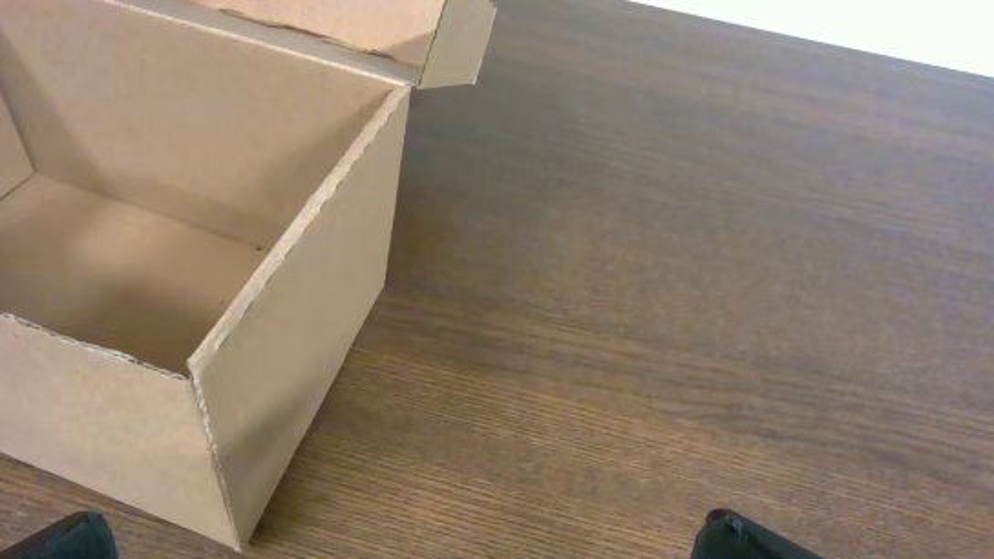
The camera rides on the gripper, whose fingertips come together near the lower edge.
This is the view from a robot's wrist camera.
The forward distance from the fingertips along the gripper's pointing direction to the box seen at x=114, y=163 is 20.6cm.
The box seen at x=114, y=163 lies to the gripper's left.
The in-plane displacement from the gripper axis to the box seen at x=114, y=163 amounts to 13.6cm left and 2.2cm up.
